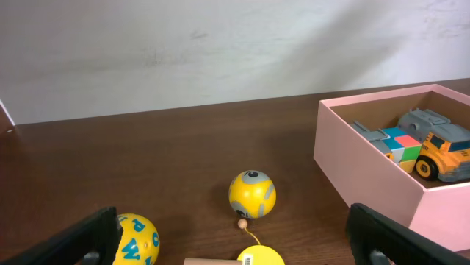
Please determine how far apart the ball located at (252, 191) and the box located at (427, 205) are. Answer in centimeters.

15.8 centimeters

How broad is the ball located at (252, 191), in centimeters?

5.4 centimeters

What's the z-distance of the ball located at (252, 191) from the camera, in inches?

10.6 inches

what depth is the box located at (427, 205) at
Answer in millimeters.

193 millimeters

